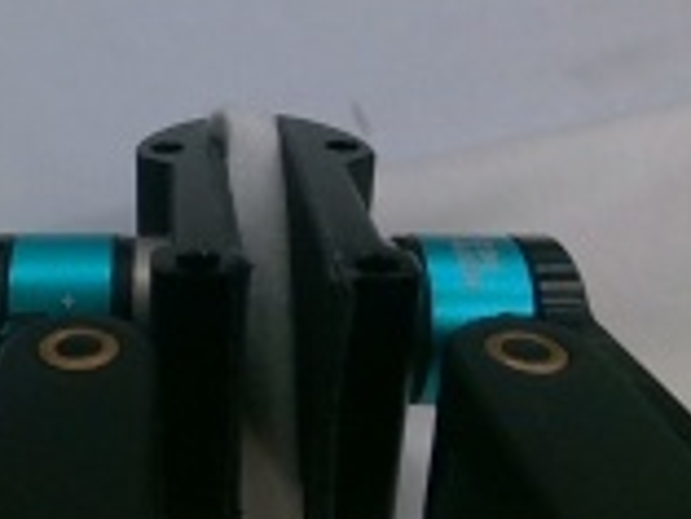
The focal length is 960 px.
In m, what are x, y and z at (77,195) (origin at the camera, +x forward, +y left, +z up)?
(0.134, 0.039, 0.009)

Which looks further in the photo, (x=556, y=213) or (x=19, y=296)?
(x=556, y=213)

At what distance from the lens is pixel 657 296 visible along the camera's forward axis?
0.481 feet

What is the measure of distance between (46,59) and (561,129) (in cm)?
8.2

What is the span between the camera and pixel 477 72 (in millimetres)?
160

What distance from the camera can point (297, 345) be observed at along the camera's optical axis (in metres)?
0.101

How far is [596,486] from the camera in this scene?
0.215 feet

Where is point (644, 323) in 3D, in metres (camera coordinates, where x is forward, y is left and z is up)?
(0.144, -0.040, -0.009)

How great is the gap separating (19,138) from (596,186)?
8.7 centimetres

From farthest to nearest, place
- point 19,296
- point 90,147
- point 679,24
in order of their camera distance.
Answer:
1. point 679,24
2. point 90,147
3. point 19,296

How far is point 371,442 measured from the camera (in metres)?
0.092

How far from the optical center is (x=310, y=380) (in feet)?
0.317

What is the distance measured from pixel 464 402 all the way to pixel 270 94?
0.084 m

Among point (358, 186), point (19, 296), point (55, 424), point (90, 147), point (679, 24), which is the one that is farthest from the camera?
point (679, 24)

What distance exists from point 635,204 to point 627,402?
8.4cm

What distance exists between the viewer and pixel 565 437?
7.0 centimetres

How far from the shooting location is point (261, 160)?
120mm

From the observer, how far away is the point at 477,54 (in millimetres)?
162

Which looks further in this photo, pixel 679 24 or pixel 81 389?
pixel 679 24

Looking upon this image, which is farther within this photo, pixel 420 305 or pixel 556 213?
pixel 556 213

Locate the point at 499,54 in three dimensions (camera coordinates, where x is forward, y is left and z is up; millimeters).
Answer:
(163, -24, 34)

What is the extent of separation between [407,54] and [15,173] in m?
0.066

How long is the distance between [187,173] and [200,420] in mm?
26
